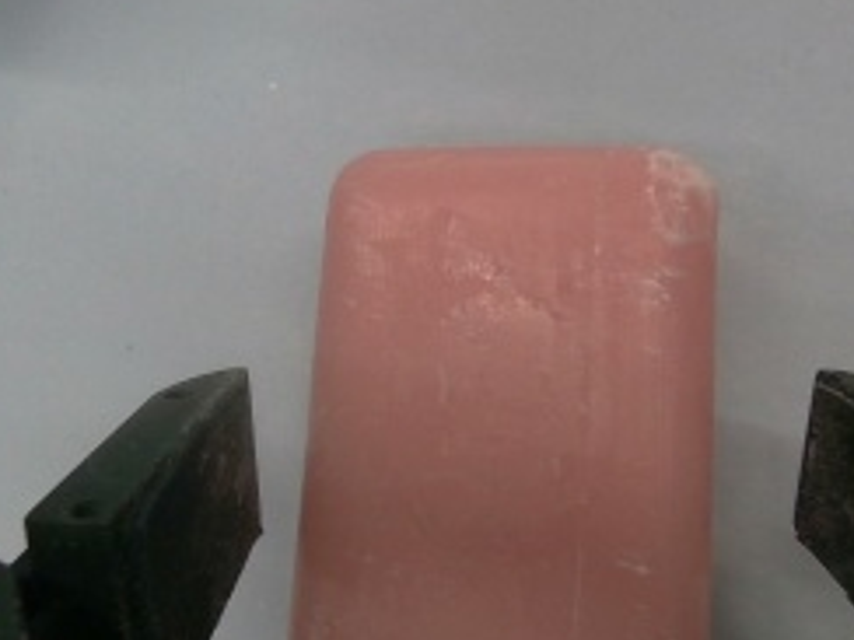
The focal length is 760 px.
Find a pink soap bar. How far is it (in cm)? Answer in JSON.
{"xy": [502, 585], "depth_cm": 9.2}
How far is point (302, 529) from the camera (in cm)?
9.9
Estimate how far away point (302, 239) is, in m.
0.131
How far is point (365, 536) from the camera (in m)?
0.096
